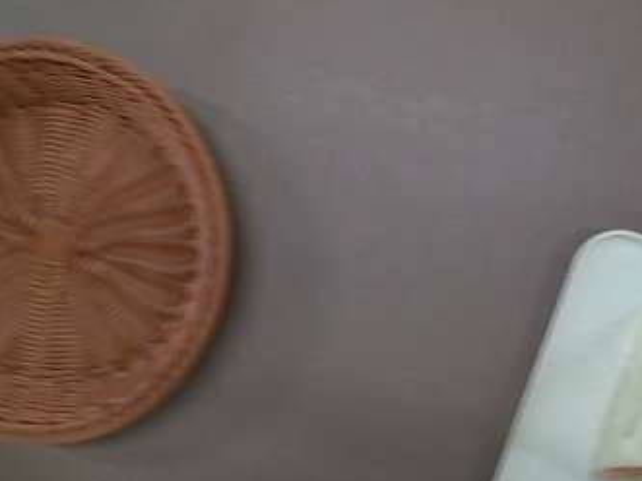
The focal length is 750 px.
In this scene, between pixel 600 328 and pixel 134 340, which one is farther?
pixel 134 340

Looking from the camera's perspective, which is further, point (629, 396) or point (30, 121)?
point (30, 121)

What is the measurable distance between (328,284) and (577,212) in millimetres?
195

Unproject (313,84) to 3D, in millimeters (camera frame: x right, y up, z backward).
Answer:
(-5, 118, -584)

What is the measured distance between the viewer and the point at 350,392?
576 mm

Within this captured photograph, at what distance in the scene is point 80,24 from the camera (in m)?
0.613

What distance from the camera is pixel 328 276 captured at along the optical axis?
58.0 centimetres

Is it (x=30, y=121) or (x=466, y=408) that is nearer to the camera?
(x=466, y=408)

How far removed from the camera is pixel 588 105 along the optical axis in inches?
21.73

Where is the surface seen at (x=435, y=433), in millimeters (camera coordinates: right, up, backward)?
(88, -149, -566)

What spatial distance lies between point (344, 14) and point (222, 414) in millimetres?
322

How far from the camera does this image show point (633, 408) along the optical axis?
54.1 centimetres

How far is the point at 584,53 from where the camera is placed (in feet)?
1.814

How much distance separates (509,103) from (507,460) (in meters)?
0.270

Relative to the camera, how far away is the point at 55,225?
1.974 feet

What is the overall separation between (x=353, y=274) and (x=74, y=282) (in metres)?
0.218

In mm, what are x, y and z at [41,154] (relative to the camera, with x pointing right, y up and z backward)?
(-215, 66, -604)

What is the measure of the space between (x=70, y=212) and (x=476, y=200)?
0.312 m

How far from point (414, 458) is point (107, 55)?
37.2 centimetres

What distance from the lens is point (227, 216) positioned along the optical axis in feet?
1.765

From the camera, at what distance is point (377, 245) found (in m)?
0.575
